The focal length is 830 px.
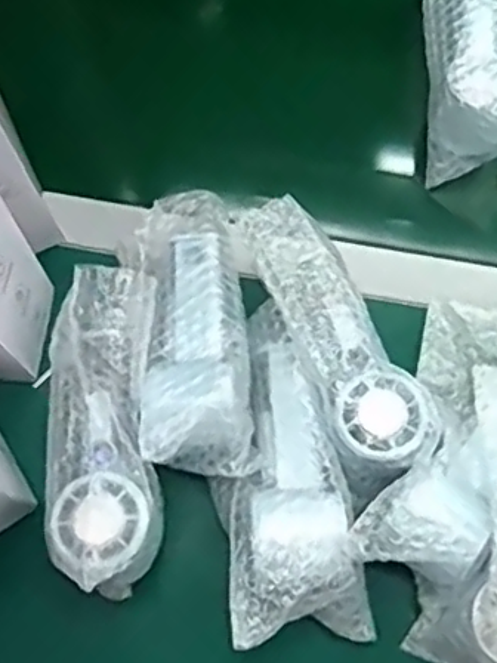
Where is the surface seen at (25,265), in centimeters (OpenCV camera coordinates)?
(-14.4, -4.3, 53.8)

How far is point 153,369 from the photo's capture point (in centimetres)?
52.4

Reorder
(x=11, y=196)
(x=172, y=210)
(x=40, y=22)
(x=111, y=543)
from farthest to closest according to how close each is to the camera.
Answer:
(x=40, y=22)
(x=172, y=210)
(x=11, y=196)
(x=111, y=543)

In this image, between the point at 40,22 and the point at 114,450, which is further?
the point at 40,22

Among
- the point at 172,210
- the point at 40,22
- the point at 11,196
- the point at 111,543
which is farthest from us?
the point at 40,22

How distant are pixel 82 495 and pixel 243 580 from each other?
0.11 meters

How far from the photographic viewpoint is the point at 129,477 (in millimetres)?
501

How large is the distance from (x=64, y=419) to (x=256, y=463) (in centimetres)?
12.1

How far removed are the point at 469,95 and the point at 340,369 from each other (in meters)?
0.23

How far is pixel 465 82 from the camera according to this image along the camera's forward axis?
58.7 centimetres

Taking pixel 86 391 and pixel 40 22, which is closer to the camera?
pixel 86 391

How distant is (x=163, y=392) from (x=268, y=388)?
7.1cm

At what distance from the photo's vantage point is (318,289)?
0.53m

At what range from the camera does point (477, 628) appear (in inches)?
18.74

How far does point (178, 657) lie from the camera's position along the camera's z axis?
55.8 centimetres

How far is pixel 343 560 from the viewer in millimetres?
484

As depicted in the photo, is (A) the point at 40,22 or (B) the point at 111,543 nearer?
(B) the point at 111,543

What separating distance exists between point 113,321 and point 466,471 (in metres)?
0.23

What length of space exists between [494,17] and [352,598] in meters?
0.43

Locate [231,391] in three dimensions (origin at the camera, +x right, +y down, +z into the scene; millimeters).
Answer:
(-10, 37, 511)

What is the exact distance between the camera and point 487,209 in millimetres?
765

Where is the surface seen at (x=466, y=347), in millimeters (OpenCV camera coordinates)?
(144, 10, 541)

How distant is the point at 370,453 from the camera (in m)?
0.50
